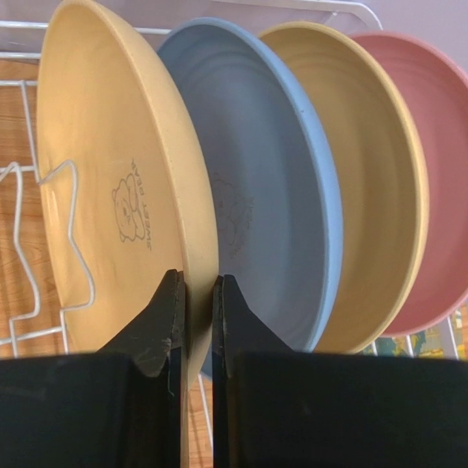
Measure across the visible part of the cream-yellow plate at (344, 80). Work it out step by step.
True span ≈ 15.3 cm
Edge pixels: (330, 28), (383, 331)
Apparent span = √((383 − 330)² + (331 − 28)²) = 308 px
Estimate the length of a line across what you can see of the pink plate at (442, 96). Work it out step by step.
True span ≈ 15.0 cm
Edge pixels: (423, 43), (451, 312)
Apparent span = √((451 − 423)² + (312 − 43)²) = 270 px
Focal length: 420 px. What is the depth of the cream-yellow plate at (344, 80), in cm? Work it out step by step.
Distance = focal length × true span / apparent span = 420 × 15.3 / 308 = 20.9 cm
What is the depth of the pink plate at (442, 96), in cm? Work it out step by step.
Distance = focal length × true span / apparent span = 420 × 15.0 / 270 = 23.3 cm
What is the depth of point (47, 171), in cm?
25.3
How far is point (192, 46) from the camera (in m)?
0.191
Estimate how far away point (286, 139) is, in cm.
16.6
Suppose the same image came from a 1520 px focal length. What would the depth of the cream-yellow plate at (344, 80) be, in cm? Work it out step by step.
Distance = focal length × true span / apparent span = 1520 × 15.3 / 308 = 75.5 cm
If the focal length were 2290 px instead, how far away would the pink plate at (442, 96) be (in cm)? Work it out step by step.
Distance = focal length × true span / apparent span = 2290 × 15.0 / 270 = 127.2 cm
